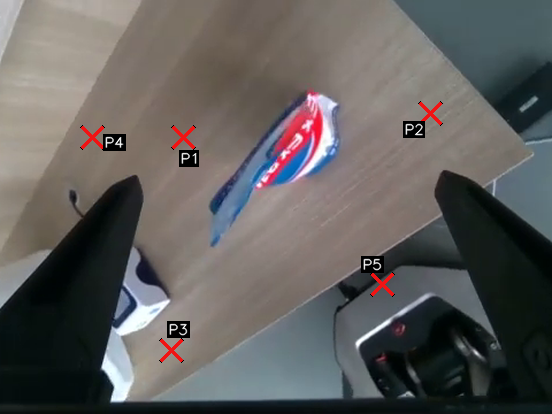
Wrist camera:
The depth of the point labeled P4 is 0.639 m.
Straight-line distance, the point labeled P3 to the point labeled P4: 0.386 m.
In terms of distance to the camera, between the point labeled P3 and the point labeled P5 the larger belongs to the point labeled P5.
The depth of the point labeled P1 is 0.538 m.
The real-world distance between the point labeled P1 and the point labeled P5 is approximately 0.776 m.
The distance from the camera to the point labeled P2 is 0.382 m.
